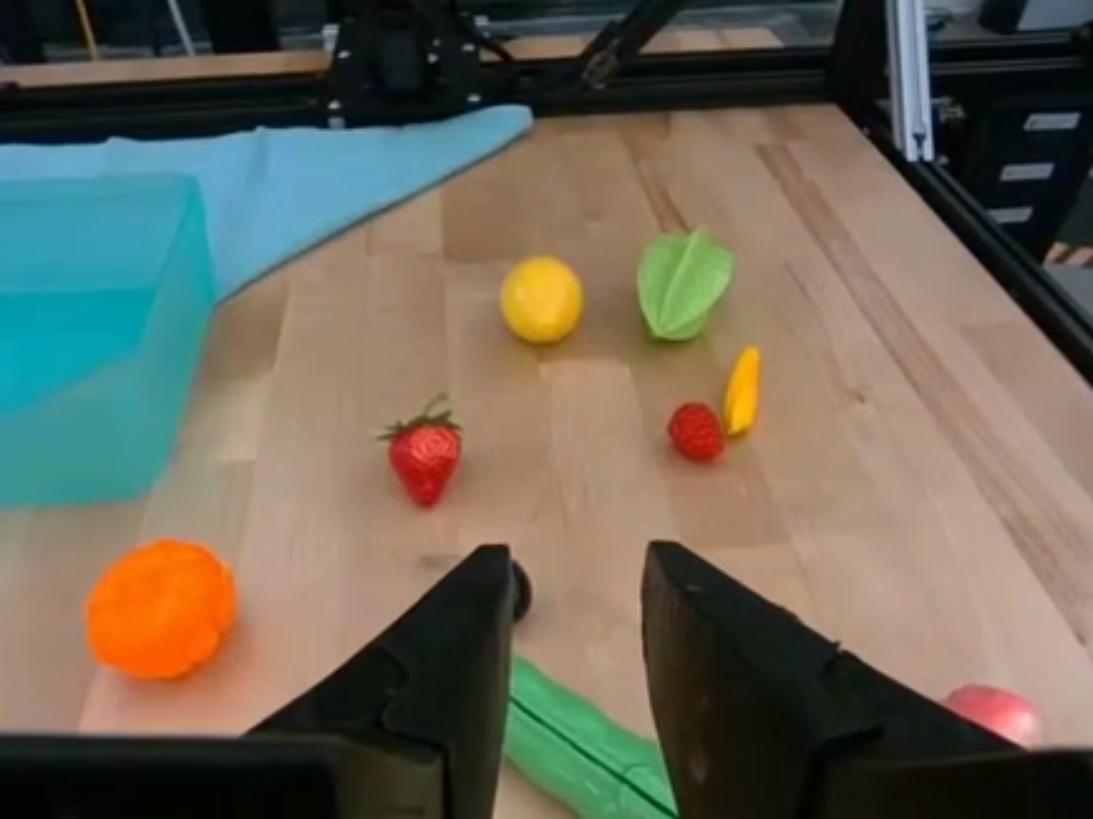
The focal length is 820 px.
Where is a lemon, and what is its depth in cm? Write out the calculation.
Position in the image: (540, 296)
Edge pixels: (541, 258), (541, 341)
Size in pixels = 341 - 258 = 83 px
Real size ≈ 4.3 cm
Distance from the camera = focal length × real size / size in pixels = 820 × 4.3 / 83 = 42.5 cm
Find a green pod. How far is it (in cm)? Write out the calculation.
Position in the image: (595, 767)
Edge pixels: (564, 801), (614, 722)
Size in pixels = √((614 - 564)² + (801 - 722)²) = 93 px
Real size ≈ 2.8 cm
Distance from the camera = focal length × real size / size in pixels = 820 × 2.8 / 93 = 24.7 cm
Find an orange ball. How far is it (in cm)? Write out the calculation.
Position in the image: (159, 606)
Edge pixels: (86, 608), (235, 608)
Size in pixels = 235 - 86 = 149 px
Real size ≈ 5.0 cm
Distance from the camera = focal length × real size / size in pixels = 820 × 5.0 / 149 = 27.5 cm
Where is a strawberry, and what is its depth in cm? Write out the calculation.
Position in the image: (424, 452)
Edge pixels: (398, 472), (459, 436)
Size in pixels = √((459 - 398)² + (472 - 436)²) = 71 px
Real size ≈ 3.0 cm
Distance from the camera = focal length × real size / size in pixels = 820 × 3.0 / 71 = 34.6 cm
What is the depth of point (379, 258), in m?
0.502
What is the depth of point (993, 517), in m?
0.348
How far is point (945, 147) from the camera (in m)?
0.679
